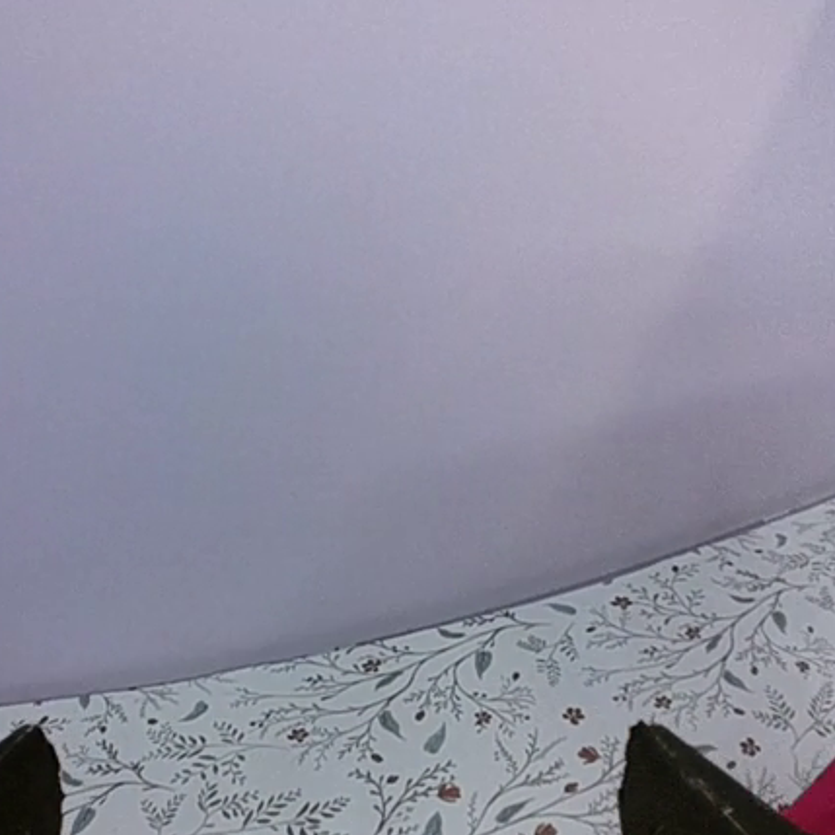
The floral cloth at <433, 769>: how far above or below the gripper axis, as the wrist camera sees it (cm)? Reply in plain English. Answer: About 31.6 centimeters down.
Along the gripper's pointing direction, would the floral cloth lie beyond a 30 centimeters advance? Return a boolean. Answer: False
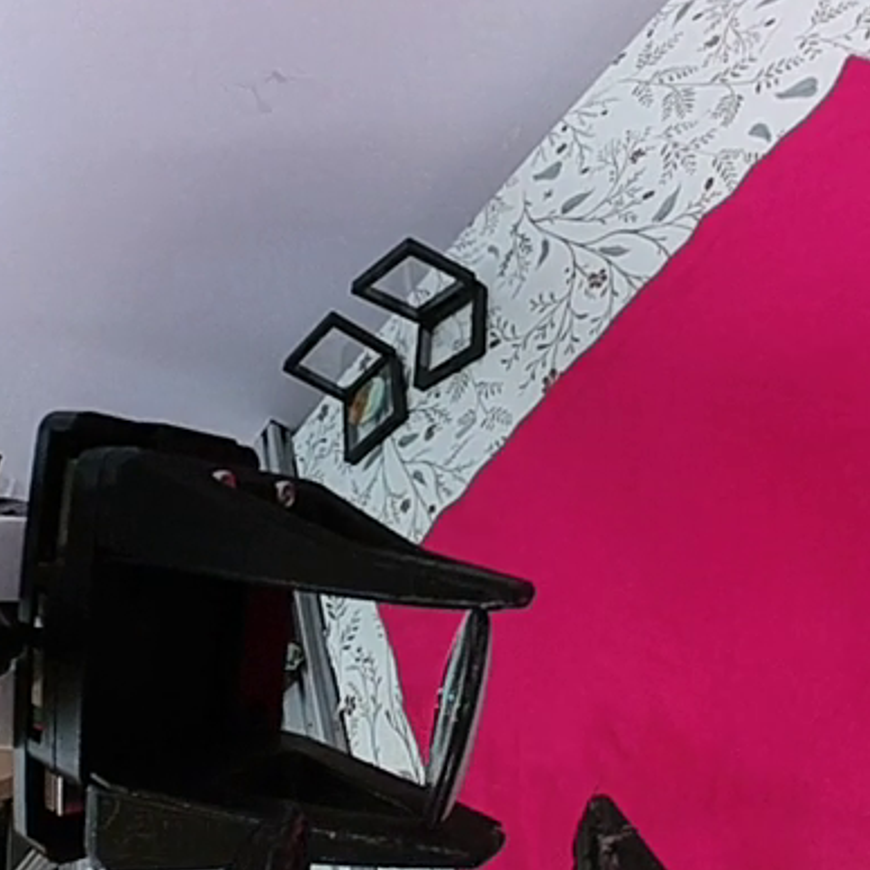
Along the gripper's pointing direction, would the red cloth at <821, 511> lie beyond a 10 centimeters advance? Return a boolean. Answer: True
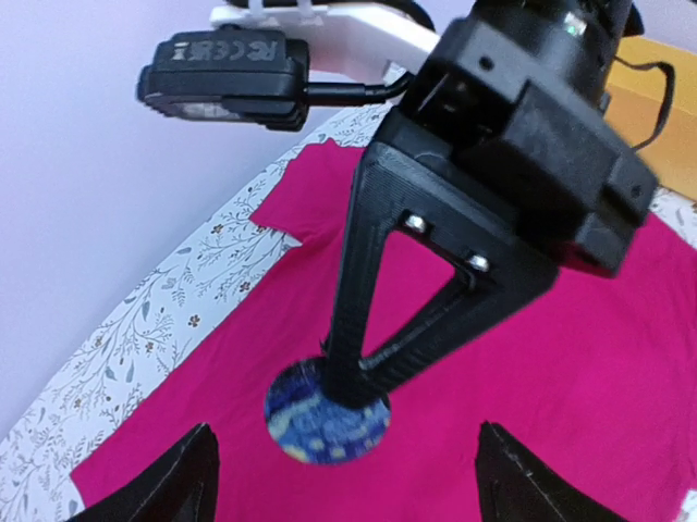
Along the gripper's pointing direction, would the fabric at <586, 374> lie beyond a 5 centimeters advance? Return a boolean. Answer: True
